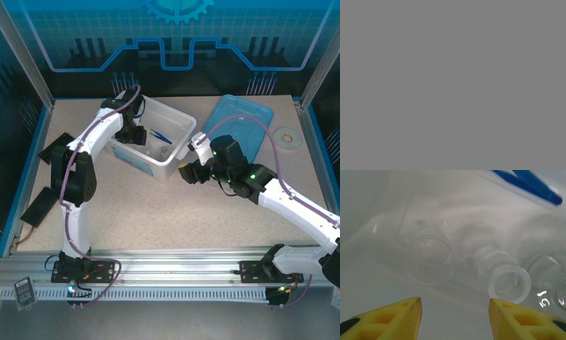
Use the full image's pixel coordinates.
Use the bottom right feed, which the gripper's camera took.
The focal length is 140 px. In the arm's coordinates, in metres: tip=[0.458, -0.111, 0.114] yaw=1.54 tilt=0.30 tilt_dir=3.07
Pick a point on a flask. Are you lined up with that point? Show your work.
Flask: at (506, 280)
Going straight down, the gripper lands at: (454, 268)
Error right in the image ≈ 0.072 m
Error up in the image ≈ -0.018 m
Image right, in the arm's axes = (cos(yaw), sin(yaw)) = (cos(1.54), sin(1.54)) = (0.031, 1.000)
Image up, in the arm's axes = (-sin(yaw), cos(yaw)) = (-1.000, 0.031)
Move = error right × image right + error up × image up = 0.072 × (0.031, 1.000) + (-0.018) × (-1.000, 0.031) = (0.020, 0.071) m
Goal = tip + move = (0.458, -0.111) + (0.020, 0.071) = (0.478, -0.040) m
Length of the move = √(0.020² + 0.071²) = 0.074 m
Lined up (within 0.02 m)? 0.074 ≥ 0.02, so no
